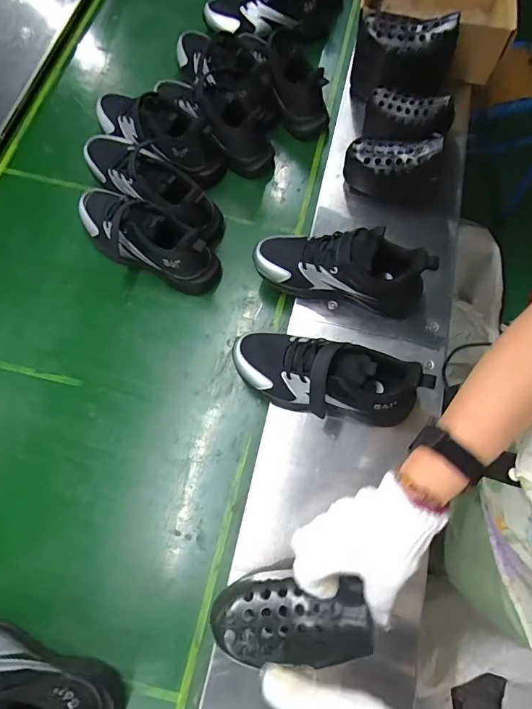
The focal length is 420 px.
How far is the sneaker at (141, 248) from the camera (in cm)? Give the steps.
Edges: (77, 208), (221, 274)
Real size parallel to the image plane ~ 24.7 cm
Apparent size = sqrt((221 - 77)**2 + (274 - 208)**2) = 158 px
Distance = focal length * real size / apparent size = 420 * 24.7 / 158 = 65.7 cm
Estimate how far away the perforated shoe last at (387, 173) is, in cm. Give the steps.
Edges: (342, 169), (442, 165)
Real size parallel to the image plane ~ 16.2 cm
Apparent size = sqrt((442 - 342)**2 + (169 - 165)**2) = 100 px
Distance = focal length * real size / apparent size = 420 * 16.2 / 100 = 68.0 cm
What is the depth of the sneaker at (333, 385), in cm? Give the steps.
Edges: (231, 352), (433, 389)
Real size parallel to the image plane ~ 27.1 cm
Apparent size = sqrt((433 - 231)**2 + (389 - 352)**2) = 205 px
Distance = focal length * real size / apparent size = 420 * 27.1 / 205 = 55.5 cm
